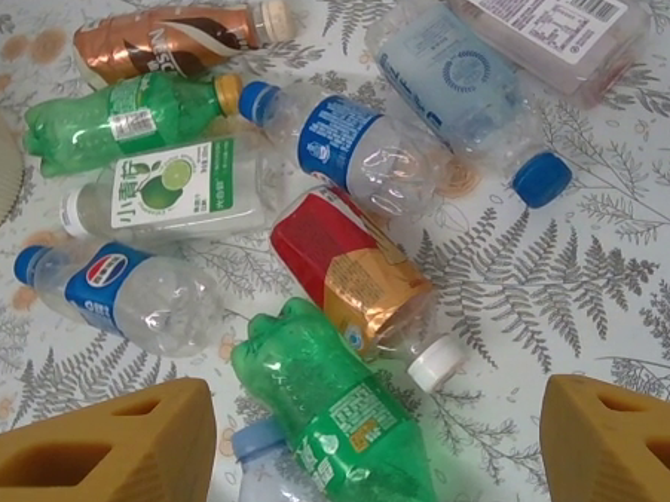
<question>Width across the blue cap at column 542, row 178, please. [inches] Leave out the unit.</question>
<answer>1.2</answer>
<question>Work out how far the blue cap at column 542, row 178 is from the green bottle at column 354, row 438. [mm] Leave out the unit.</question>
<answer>174</answer>
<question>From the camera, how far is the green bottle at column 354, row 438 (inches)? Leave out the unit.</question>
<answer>11.5</answer>
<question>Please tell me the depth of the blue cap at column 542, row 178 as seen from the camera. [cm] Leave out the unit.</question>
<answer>33.5</answer>
